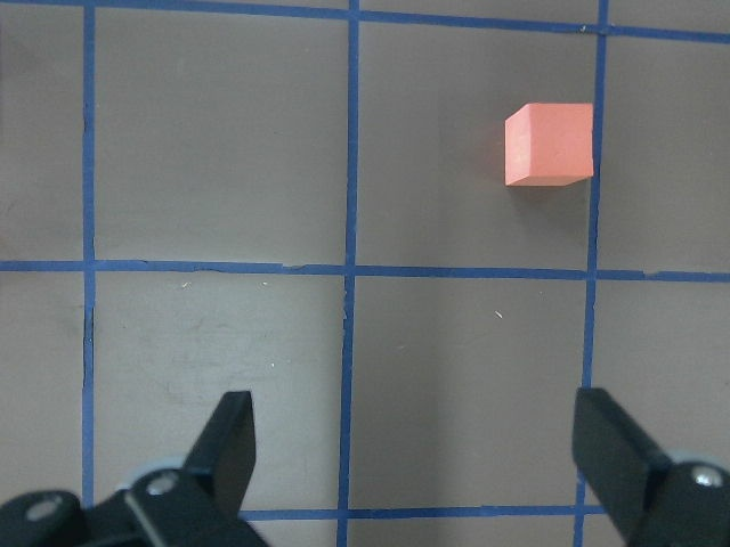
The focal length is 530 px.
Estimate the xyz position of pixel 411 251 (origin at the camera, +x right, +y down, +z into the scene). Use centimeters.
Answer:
(3.5, -2.0, 51.3)

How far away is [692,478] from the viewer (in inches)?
3.86

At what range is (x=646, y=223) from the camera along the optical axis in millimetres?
531

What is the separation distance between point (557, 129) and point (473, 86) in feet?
0.324

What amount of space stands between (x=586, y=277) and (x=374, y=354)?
8.79 inches

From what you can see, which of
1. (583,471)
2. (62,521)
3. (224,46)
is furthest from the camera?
(224,46)

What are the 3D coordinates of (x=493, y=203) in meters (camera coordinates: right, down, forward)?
(0.115, -0.066, 0.518)

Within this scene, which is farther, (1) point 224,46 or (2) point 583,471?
(1) point 224,46

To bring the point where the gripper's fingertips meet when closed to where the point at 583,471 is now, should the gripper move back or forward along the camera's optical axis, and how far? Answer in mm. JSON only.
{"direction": "back", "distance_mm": 22}

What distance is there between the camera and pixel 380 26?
1.645 ft

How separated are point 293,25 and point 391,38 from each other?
9.2cm

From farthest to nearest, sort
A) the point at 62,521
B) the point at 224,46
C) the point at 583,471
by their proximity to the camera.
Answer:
the point at 224,46, the point at 583,471, the point at 62,521

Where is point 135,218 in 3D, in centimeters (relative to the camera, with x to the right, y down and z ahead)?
(-22.0, -4.9, 49.1)

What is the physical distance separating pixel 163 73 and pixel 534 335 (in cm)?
43.0

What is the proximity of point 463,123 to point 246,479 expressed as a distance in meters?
0.440

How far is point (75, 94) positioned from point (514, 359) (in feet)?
1.577

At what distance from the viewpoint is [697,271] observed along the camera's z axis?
1.763ft

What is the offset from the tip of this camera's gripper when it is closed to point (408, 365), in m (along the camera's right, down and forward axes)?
(0.022, 0.052, 0.358)

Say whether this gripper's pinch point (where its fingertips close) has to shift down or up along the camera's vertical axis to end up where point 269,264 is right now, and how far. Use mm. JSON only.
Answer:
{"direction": "up", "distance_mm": 45}

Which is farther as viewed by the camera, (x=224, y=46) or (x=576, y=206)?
(x=576, y=206)

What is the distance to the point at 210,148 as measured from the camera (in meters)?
0.494

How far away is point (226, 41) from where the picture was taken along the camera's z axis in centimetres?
49.1

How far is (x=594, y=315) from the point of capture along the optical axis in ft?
1.741

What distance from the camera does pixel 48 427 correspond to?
1.618 feet

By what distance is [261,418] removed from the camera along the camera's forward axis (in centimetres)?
50.9

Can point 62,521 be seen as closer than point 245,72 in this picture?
Yes

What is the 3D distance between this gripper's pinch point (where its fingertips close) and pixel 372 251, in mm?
356
